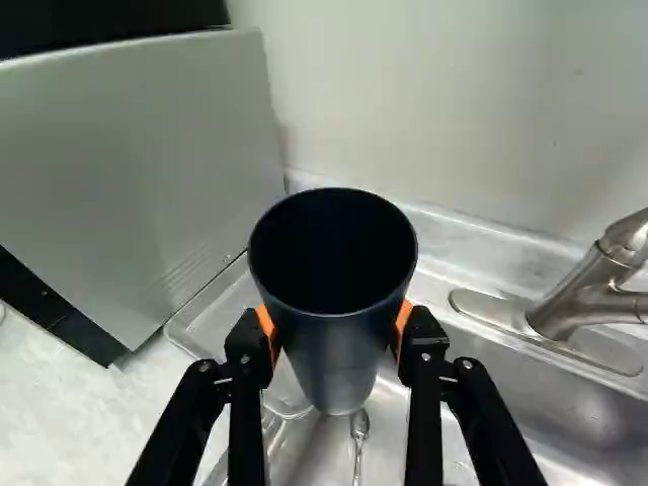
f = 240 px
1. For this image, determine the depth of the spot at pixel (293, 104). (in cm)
42.7 cm.
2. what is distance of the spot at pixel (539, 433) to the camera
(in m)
0.406 m.
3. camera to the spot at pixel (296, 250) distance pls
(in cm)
15.1 cm.
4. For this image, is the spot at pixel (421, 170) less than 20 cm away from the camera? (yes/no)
No.
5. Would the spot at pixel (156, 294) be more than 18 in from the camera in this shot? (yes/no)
No.
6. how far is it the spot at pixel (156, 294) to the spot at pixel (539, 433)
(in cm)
64.5 cm.
